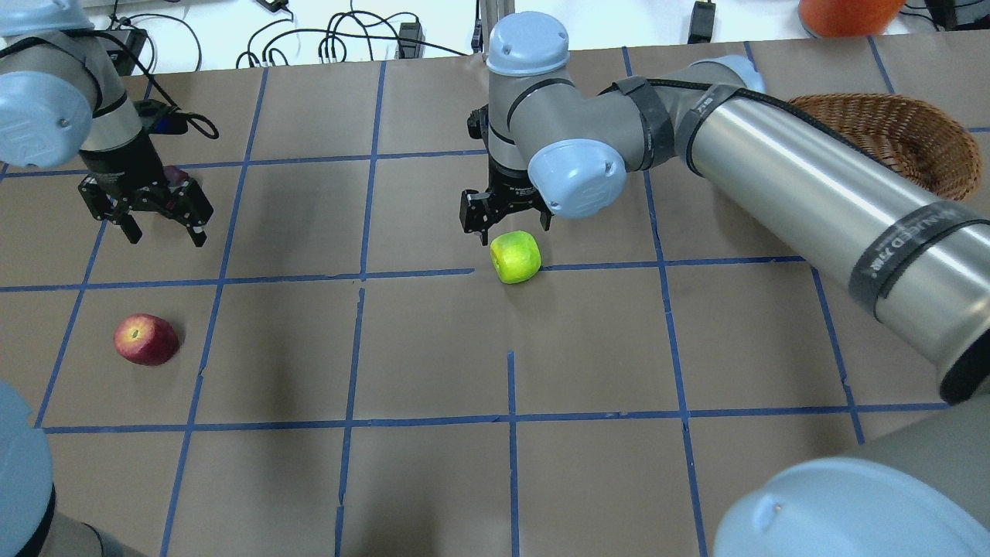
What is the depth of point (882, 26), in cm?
108.5
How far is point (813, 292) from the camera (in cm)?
83.8
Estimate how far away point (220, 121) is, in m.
1.054
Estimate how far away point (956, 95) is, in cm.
98.7
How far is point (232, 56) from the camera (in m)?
1.217
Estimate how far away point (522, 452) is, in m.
0.766
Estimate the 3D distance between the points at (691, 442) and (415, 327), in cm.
44.1
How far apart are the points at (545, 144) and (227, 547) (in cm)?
68.8
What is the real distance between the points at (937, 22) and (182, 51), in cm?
166.4
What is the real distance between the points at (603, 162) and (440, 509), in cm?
53.3
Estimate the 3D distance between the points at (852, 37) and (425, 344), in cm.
100.4
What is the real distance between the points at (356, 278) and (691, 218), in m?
0.567
